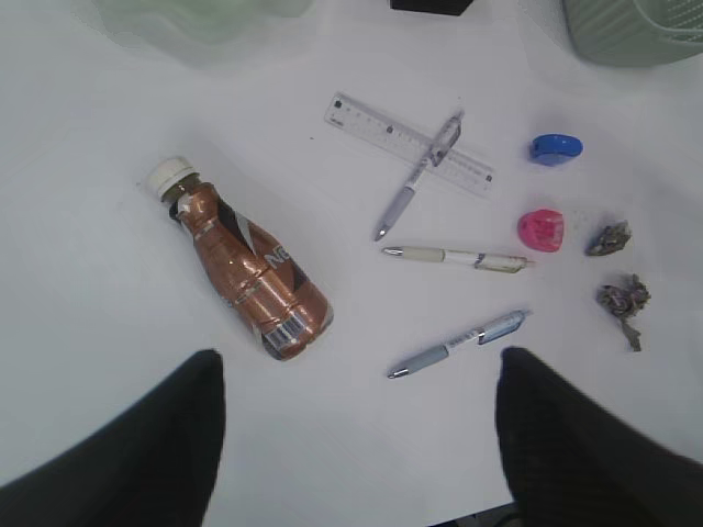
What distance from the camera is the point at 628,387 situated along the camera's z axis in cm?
51.8

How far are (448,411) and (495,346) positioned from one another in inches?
2.83

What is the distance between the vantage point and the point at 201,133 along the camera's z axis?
428mm

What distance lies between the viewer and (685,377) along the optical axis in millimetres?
540

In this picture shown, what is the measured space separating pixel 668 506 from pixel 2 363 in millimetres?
415

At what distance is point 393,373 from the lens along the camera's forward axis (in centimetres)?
44.6

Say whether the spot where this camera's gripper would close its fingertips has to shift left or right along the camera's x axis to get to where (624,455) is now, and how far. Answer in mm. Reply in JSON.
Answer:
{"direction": "right", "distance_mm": 36}

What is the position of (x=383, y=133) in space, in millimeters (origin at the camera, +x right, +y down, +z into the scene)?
(28, -98, 474)

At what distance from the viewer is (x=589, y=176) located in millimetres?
535

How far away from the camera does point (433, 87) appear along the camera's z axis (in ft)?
1.62

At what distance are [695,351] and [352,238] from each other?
0.38 metres

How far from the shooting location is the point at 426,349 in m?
0.46

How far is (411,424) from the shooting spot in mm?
451

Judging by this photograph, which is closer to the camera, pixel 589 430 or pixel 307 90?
pixel 589 430

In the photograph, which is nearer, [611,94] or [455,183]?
[455,183]

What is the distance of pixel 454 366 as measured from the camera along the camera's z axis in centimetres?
46.8

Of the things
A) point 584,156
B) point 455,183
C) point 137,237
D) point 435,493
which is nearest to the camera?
point 137,237

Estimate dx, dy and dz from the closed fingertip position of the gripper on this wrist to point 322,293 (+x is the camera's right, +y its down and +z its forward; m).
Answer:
(-0.025, 0.004, 0.282)

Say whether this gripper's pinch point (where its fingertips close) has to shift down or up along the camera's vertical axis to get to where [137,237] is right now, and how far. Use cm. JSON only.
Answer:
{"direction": "up", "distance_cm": 3.7}

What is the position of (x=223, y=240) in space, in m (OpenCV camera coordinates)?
(-0.089, -0.003, 0.374)

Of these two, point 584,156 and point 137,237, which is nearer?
point 137,237

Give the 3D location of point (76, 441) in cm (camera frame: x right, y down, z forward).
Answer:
(-19.1, 13.6, 37.8)

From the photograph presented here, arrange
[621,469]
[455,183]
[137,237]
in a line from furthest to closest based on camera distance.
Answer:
[455,183] → [137,237] → [621,469]

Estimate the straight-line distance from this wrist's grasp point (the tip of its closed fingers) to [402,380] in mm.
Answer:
345

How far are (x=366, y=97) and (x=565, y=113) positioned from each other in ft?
0.68

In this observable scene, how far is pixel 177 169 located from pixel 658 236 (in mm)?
467

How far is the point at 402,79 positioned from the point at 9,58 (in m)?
0.31
